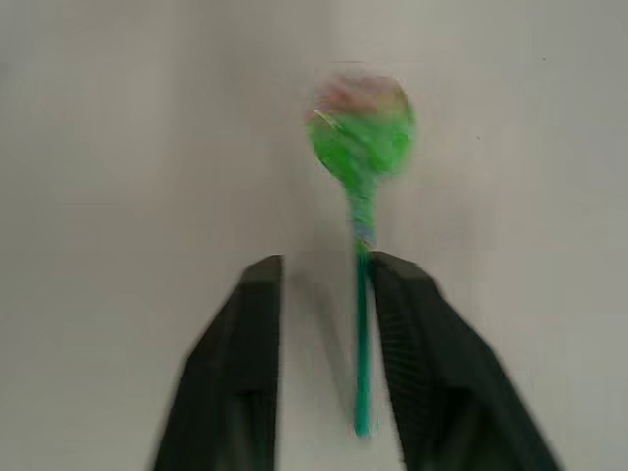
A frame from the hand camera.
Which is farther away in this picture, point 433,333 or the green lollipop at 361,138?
Farther: the green lollipop at 361,138
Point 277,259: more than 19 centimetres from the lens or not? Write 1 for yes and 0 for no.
0
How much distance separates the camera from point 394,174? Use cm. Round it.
About 10 centimetres.
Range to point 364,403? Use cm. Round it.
Somewhere near 10 centimetres.
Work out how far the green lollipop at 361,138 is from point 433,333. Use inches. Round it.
It's about 2 inches.
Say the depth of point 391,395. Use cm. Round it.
The depth is 8 centimetres.
